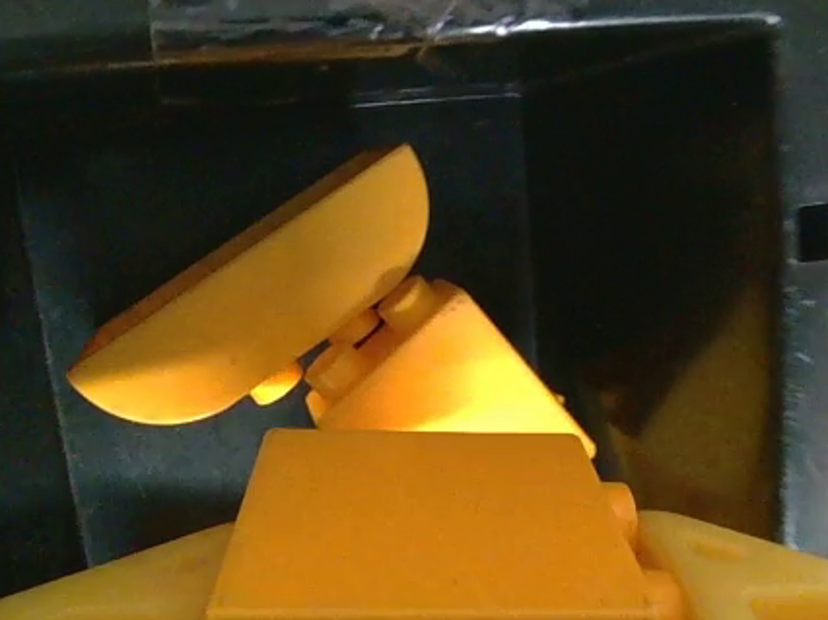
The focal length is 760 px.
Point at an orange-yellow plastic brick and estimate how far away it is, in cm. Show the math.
Position in the image: (422, 584)
Opposite edges: (216, 585), (644, 585)
Apparent size = 644 - 216 = 428 px
Physical size ≈ 3.7 cm
Depth = focal length × physical size / apparent size = 760 × 3.7 / 428 = 6.6 cm
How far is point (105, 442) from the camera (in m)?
0.148
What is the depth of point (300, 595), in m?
0.063
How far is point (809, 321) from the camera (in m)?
0.096
